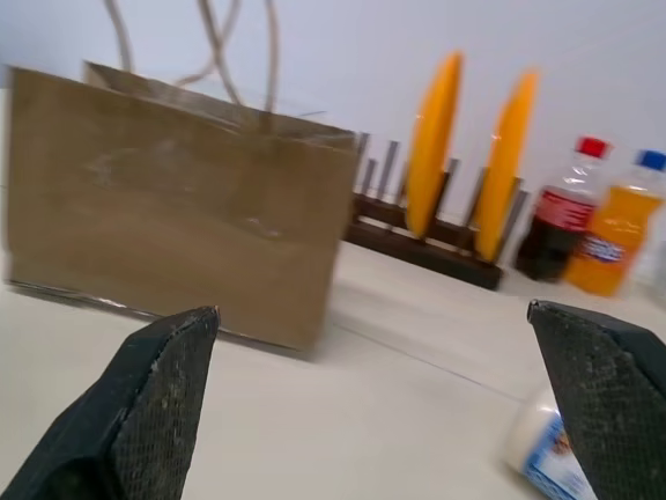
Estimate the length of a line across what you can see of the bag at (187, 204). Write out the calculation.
Real size ~ 19.5 cm
Edge pixels: (8, 164), (340, 239)
Apparent size = sqrt((340 - 8)**2 + (239 - 164)**2) = 340 px
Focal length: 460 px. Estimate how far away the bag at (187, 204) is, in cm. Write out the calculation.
Depth = focal length * real size / apparent size = 460 * 19.5 / 340 = 26.4 cm
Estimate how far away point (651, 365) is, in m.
0.07
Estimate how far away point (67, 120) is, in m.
0.25
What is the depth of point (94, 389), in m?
0.07
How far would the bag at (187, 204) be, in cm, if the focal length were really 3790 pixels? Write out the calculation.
Depth = focal length * real size / apparent size = 3790 * 19.5 / 340 = 217.4 cm
